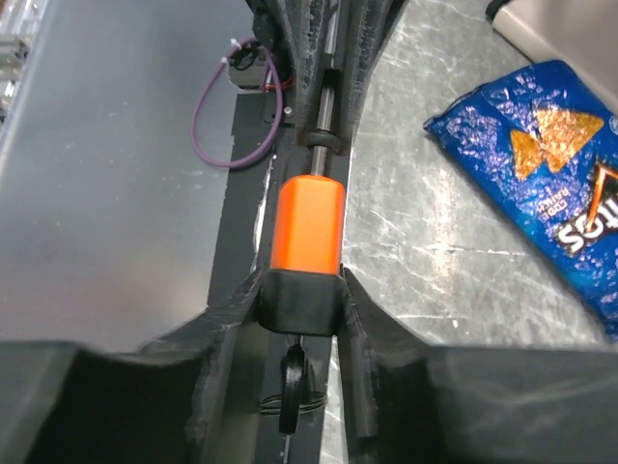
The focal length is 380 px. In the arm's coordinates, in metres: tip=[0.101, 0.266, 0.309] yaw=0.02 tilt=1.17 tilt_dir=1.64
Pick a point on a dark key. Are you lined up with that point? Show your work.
Dark key: pixel (294, 380)
Spot straight below the gripper: (302, 277)
Offset right in the image ~ 0.004 m
Offset up in the image ~ -0.035 m
Image right, in the arm's axes = (cos(yaw), sin(yaw)) = (cos(0.02), sin(0.02)) = (1.000, 0.020)
Image up, in the arm's axes = (-sin(yaw), cos(yaw)) = (-0.020, 1.000)
Move = offset right * image right + offset up * image up = 0.004 * (1.000, 0.020) + (-0.035) * (-0.020, 1.000) = (0.005, -0.035) m
Target = tip + move = (0.101, 0.266) + (0.005, -0.035) = (0.106, 0.231) m
Length of the move = sqrt(0.005**2 + (-0.035)**2) = 0.035 m
Lined up (within 0.02 m)? 0.035 >= 0.02, so no
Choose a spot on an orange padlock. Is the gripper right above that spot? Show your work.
Orange padlock: pixel (309, 222)
Spot straight below the gripper: (302, 277)
Offset right in the image ~ 0.011 m
Offset up in the image ~ 0.005 m
Image right, in the arm's axes = (cos(yaw), sin(yaw)) = (cos(0.02), sin(0.02)) = (1.000, 0.020)
Image up, in the arm's axes = (-sin(yaw), cos(yaw)) = (-0.020, 1.000)
Move = offset right * image right + offset up * image up = 0.011 * (1.000, 0.020) + 0.005 * (-0.020, 1.000) = (0.011, 0.005) m
Target = tip + move = (0.101, 0.266) + (0.011, 0.005) = (0.112, 0.271) m
Length of the move = sqrt(0.011**2 + 0.005**2) = 0.012 m
Lined up (within 0.02 m)? 0.012 < 0.02, so yes
